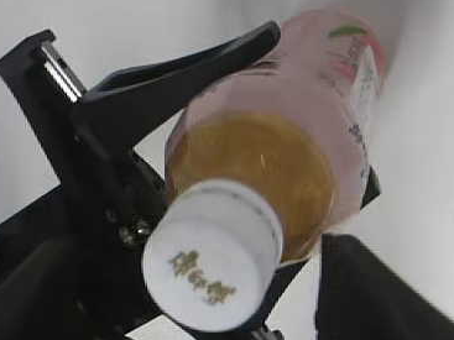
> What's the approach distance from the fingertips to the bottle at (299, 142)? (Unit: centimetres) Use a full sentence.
Only counting the approach direction, the bottle at (299, 142) is forward of the fingertip plane by 2.7 cm.
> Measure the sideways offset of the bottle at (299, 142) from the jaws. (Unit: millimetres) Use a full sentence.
With respect to the gripper tips, the lateral displacement of the bottle at (299, 142) is 24 mm to the right.
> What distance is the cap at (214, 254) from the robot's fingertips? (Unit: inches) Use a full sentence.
Measured from the fingertips, the cap at (214, 254) is 0.6 in away.
